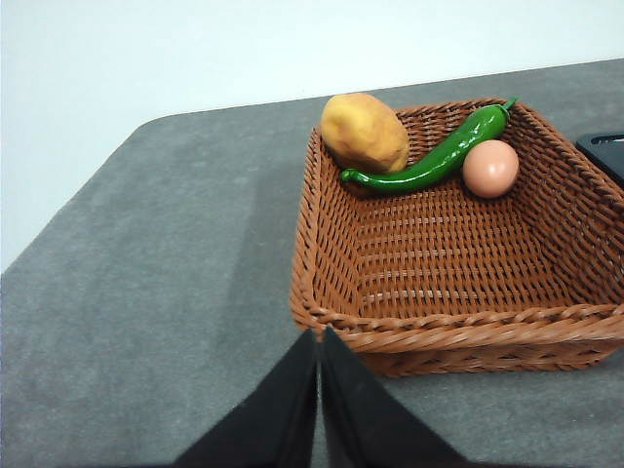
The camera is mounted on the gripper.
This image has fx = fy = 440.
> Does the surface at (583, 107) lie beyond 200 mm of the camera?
yes
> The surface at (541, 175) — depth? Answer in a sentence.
From where the picture was taken, the surface at (541, 175) is about 333 mm away.
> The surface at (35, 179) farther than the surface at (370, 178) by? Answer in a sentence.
Depth-wise, the surface at (35, 179) exceeds the surface at (370, 178) by 399 mm.
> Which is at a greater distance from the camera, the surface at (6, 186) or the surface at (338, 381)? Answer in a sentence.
Of the surface at (6, 186) and the surface at (338, 381), the one sitting further away is the surface at (6, 186).
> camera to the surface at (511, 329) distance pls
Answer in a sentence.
The z-distance from the camera to the surface at (511, 329) is 190 mm.
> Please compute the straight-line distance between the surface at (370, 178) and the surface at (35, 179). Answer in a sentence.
Going straight from the surface at (370, 178) to the surface at (35, 179) covers 667 mm.
